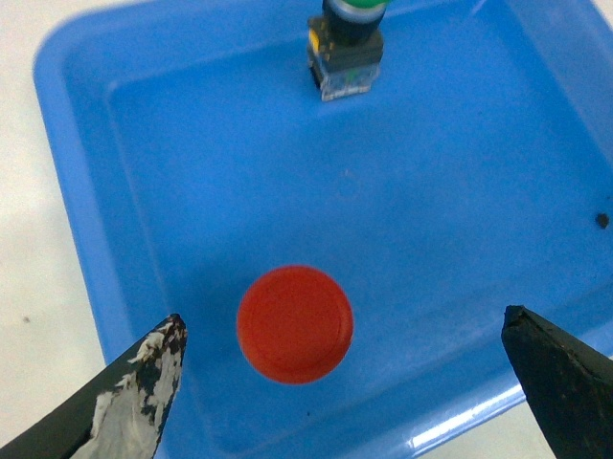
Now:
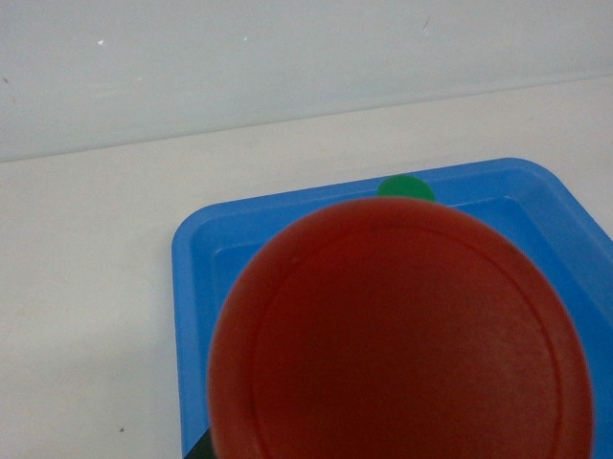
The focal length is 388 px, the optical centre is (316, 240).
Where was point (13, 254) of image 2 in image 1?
out of view
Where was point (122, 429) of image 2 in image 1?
[26, 319]
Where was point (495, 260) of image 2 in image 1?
on the gripper
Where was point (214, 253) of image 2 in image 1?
[107, 89]
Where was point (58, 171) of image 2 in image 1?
out of view
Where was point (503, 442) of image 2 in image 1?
on the gripper
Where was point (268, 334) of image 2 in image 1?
moved
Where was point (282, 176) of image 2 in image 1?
out of view
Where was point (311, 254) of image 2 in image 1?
moved
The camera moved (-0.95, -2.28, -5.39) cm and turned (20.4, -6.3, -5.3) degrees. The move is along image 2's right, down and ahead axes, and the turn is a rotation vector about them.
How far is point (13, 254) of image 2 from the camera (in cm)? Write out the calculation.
Same point in image 1: out of view, so can't triangulate
Depth ~ 30.1 cm
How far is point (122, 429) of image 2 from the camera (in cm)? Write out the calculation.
Same point in image 1: (26, 319)
Lens distortion: small
With the camera's turn undone = (26, 319) rotated by (-20.4, 6.3, 5.3) degrees = (43, 439)
Parallax in x = 43 - 122 = -79 px
Pixels from centre = 43 - 316 = -273 px
Depth = (focal length * move right - pixels from centre * move ahead) / parallax = (388 * (-0.95) - (-273) * (-5.39)) / (-79) = (-368.6 - 1471.47) / (-79) = -1840.07 / (-79) = 23.3 cm
